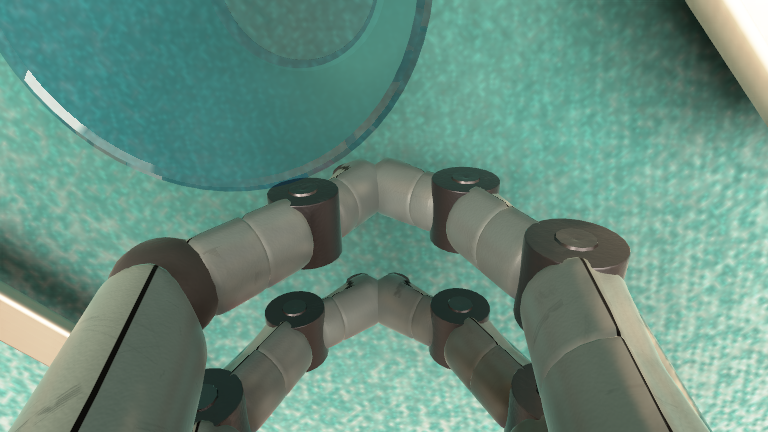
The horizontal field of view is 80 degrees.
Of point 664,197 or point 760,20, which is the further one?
point 664,197

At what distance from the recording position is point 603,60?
0.462 feet

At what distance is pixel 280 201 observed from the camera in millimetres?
97

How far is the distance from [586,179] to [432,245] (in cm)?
5.8

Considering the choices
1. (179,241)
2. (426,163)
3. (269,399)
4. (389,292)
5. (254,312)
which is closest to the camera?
(179,241)

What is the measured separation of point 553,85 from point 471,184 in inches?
2.39

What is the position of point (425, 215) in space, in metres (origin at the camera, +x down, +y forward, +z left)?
(0.000, 0.111, -0.010)

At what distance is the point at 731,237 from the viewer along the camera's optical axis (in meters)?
0.170

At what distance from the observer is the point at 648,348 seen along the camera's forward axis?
0.201ft

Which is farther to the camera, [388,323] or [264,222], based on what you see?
[388,323]

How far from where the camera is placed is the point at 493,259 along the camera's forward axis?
90 millimetres

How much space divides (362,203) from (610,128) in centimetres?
9.2

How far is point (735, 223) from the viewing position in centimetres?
16.7

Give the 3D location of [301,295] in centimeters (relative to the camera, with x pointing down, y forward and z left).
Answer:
(2.2, 13.0, 2.3)

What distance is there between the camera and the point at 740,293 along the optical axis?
0.182 metres

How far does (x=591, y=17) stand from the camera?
0.135m

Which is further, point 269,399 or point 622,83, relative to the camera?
point 622,83

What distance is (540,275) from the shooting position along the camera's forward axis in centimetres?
7.6

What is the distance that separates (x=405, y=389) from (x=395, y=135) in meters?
0.116

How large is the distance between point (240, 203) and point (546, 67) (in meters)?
0.110

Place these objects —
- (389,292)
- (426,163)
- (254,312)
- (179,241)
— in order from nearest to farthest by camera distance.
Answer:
(179,241) < (389,292) < (426,163) < (254,312)

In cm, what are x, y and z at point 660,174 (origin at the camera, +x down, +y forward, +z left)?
(-1.4, 15.8, -9.5)

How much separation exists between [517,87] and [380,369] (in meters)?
0.127
